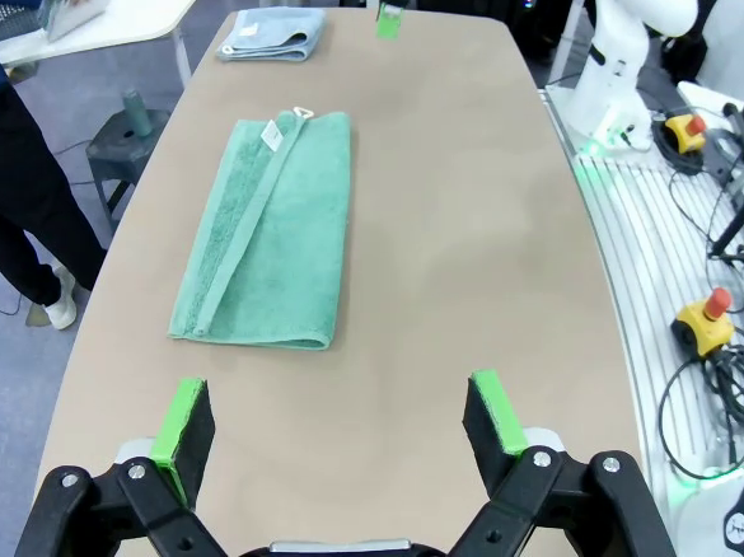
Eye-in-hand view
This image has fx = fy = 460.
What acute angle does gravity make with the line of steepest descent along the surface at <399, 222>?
90 deg

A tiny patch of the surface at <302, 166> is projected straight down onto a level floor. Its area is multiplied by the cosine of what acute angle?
1 deg

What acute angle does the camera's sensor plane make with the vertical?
57 deg

